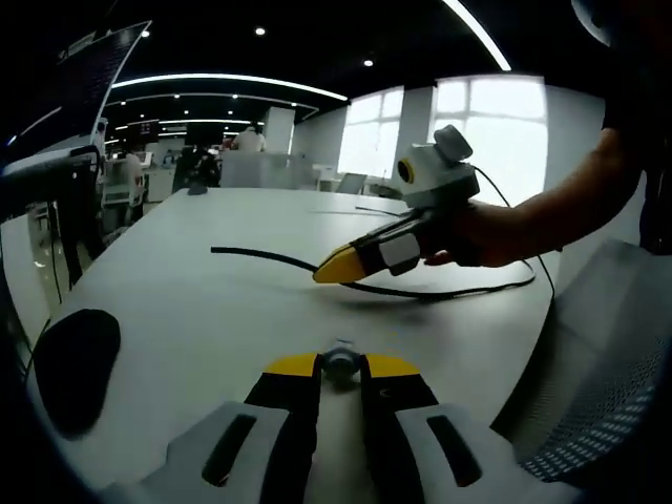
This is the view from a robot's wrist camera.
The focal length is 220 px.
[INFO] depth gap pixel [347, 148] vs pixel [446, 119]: 2.01 m
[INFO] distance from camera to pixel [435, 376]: 0.13 m
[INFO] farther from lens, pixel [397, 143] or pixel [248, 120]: Pixel [248, 120]
